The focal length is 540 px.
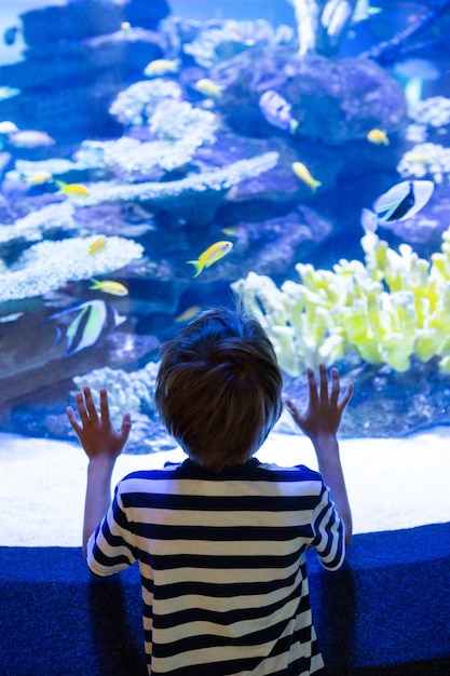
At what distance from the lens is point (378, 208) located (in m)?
3.16

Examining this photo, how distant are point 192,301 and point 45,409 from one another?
1.92 meters

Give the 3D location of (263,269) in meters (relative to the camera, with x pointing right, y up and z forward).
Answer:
(0.42, 0.74, 5.83)

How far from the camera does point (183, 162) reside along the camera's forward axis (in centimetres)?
580

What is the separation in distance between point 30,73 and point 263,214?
4117 mm

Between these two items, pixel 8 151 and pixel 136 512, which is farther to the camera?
pixel 8 151

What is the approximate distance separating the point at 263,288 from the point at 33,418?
2087 millimetres

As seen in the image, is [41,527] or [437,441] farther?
[437,441]

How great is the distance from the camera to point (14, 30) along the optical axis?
7484mm

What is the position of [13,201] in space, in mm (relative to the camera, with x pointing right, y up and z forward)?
(-2175, 1403, 5531)

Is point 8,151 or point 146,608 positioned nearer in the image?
point 146,608

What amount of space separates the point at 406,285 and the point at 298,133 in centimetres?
397

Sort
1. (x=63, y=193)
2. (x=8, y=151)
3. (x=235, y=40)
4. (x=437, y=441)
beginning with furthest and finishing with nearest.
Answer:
(x=235, y=40), (x=8, y=151), (x=63, y=193), (x=437, y=441)

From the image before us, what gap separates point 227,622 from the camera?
3.38 feet

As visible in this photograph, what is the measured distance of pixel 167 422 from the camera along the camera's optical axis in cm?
106

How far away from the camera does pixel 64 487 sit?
2.95 meters

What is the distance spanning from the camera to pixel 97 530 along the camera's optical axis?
1167mm

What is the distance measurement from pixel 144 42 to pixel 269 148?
9.25 ft

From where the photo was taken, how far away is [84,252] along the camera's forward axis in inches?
182

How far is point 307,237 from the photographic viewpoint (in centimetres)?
635

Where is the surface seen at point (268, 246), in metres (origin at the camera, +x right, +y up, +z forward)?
(0.48, 1.01, 5.94)

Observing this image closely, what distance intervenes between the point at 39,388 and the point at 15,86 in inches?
202

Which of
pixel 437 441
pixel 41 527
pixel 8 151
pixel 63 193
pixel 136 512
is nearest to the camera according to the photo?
pixel 136 512
